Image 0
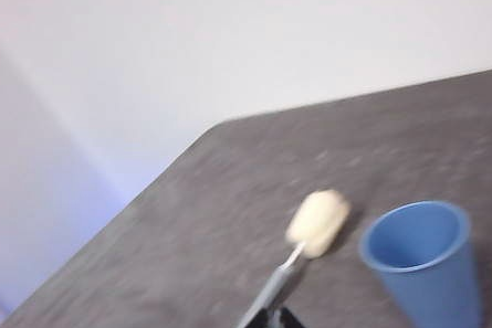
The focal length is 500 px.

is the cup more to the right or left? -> right
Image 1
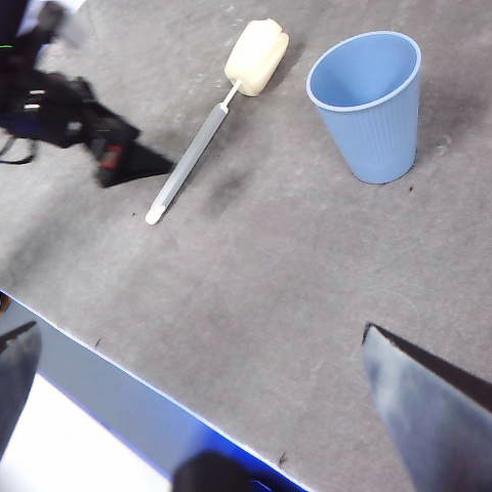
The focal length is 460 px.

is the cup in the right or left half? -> right
